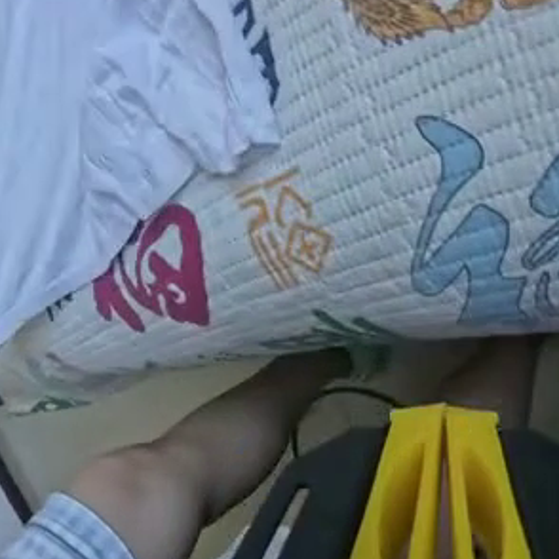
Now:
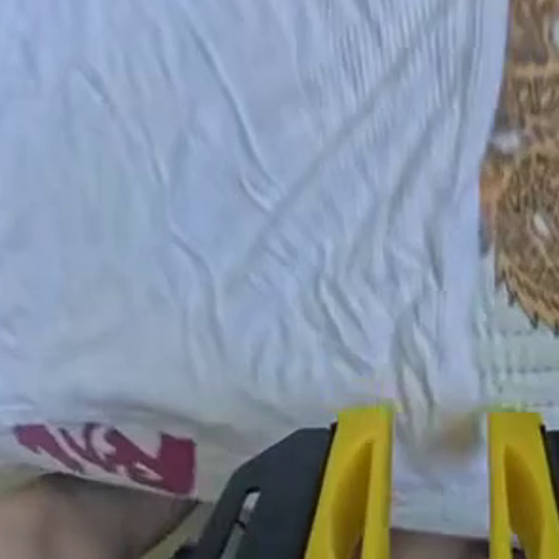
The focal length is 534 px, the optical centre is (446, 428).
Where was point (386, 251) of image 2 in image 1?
[295, 32]
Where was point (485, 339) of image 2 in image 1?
[358, 67]
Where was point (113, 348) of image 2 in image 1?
[150, 173]
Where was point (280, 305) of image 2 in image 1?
[242, 94]
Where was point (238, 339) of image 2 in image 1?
[220, 129]
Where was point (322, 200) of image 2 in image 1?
[259, 17]
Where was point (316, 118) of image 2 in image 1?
out of view
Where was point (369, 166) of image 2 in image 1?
out of view
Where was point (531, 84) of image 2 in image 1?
out of view
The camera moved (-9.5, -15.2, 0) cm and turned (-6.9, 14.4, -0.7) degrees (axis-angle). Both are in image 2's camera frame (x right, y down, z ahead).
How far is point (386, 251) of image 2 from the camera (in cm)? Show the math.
Match in image 1: (295, 32)
Lens distortion: too large to triangulate
Depth ~ 15.7 cm
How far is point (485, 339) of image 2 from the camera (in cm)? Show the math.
Match in image 1: (358, 67)
Lens distortion: too large to triangulate
Depth ~ 16.5 cm
